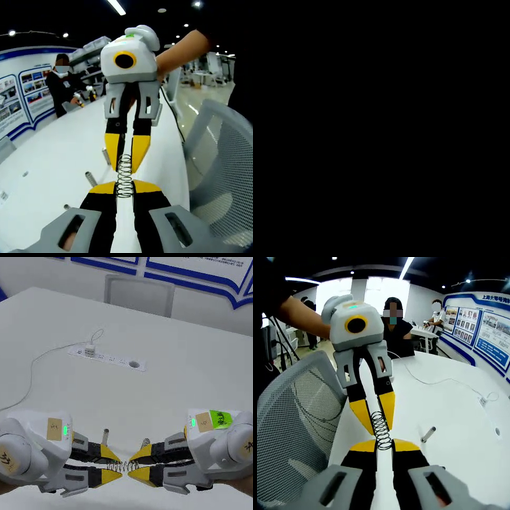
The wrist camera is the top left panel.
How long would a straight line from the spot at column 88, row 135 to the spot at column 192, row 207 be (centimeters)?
Estimated: 51.9 cm.
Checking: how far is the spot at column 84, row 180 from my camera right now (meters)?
Roughly 0.275 m from the viewpoint.
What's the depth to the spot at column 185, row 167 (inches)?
Maybe 9.7 in.
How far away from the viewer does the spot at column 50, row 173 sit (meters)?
Close to 0.316 m.
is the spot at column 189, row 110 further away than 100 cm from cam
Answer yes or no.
yes
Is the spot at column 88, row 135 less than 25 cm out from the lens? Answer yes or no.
no
